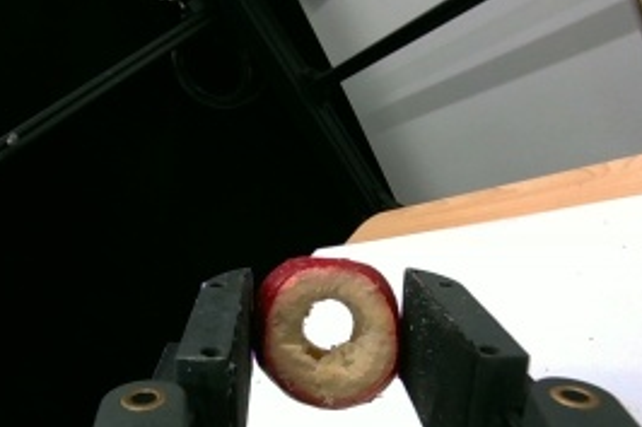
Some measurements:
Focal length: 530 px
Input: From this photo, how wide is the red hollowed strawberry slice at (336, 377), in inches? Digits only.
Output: 0.9
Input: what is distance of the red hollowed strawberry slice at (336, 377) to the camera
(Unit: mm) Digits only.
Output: 82
